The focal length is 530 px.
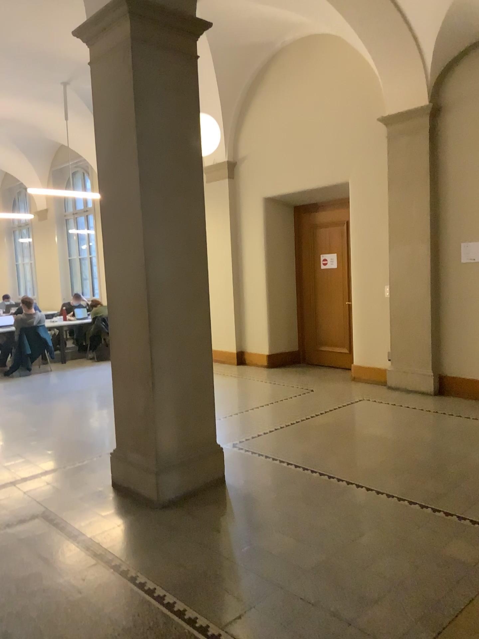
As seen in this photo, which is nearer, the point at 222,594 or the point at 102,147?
the point at 222,594

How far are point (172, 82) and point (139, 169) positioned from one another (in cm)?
67

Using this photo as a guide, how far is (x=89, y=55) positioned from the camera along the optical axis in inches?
147

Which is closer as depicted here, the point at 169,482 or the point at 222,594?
the point at 222,594

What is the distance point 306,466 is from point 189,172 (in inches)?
95.4

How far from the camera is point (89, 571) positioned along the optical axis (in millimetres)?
2885

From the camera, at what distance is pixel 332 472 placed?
4098 millimetres

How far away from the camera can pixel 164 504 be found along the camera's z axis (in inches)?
142

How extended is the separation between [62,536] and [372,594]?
1880mm

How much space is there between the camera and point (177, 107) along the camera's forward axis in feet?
11.8

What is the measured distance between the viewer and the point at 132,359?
3.67 meters

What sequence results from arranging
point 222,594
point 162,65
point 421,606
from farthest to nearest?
point 162,65, point 222,594, point 421,606

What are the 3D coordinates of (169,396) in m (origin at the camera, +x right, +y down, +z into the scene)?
(-0.47, 0.58, 3.66)

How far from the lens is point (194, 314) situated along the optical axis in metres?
3.75

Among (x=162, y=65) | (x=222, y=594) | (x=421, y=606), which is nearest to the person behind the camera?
(x=421, y=606)

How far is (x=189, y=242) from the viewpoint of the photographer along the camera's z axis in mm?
3691

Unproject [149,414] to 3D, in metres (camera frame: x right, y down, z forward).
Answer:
(-0.60, 0.69, 3.63)

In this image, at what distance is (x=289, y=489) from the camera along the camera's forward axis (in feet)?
12.5

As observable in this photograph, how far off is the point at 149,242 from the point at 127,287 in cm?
34

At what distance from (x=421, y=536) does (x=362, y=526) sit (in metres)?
0.34

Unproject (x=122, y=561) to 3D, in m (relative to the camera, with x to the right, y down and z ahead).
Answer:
(-0.64, 1.38, 2.96)

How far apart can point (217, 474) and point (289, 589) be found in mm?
1368
